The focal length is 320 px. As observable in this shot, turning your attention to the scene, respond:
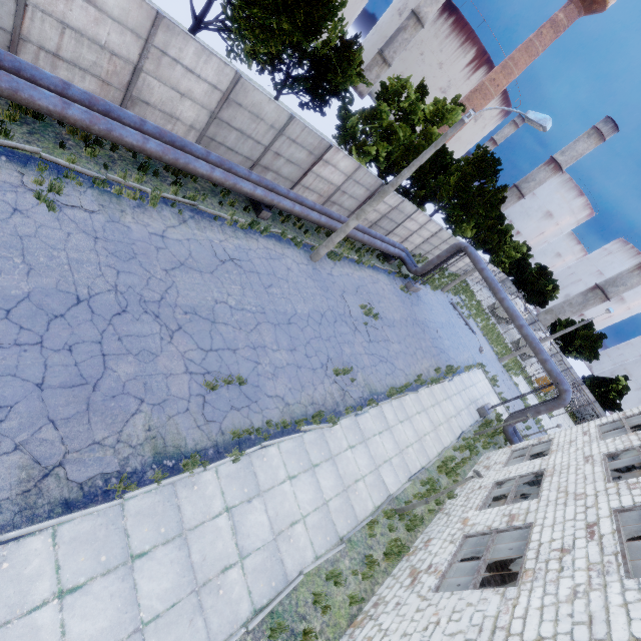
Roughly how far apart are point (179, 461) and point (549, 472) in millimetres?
12694

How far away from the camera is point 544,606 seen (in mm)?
5805

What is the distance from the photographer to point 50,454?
564 cm

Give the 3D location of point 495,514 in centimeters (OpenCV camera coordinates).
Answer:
(564, 625, 1034)

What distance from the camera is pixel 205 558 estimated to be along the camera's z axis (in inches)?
255

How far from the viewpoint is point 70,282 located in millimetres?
7477

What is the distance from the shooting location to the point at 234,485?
7.67 m

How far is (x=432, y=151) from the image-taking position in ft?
42.0

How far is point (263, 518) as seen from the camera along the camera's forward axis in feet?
25.3

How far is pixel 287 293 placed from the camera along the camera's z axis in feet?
44.0

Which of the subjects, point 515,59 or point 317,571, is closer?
point 317,571

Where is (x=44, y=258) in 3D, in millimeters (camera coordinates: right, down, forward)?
(-6329, -1413, 7352)

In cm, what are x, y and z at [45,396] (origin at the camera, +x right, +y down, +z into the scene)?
(-516, 142, 601)

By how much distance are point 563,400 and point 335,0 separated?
2527 centimetres

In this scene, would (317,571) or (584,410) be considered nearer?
(317,571)

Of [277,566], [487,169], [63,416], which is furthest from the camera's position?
[487,169]

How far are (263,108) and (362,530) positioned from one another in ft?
53.0

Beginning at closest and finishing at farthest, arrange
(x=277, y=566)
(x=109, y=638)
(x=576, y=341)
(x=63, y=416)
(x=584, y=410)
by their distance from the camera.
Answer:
(x=109, y=638)
(x=63, y=416)
(x=277, y=566)
(x=584, y=410)
(x=576, y=341)

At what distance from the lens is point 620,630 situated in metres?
4.74

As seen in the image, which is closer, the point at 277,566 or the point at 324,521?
the point at 277,566

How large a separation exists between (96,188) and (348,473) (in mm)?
11617

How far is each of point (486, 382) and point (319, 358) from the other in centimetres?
2027

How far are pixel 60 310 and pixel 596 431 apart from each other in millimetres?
19703
